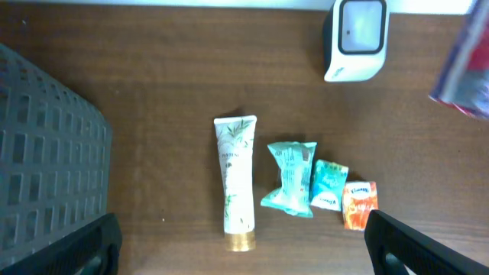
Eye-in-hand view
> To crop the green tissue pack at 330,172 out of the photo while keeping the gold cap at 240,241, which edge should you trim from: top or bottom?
top
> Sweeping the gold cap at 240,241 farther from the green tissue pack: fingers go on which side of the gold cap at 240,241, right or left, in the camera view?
right
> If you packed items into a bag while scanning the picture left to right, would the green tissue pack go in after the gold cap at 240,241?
yes
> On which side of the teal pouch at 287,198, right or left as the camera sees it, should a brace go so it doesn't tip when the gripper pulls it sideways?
left
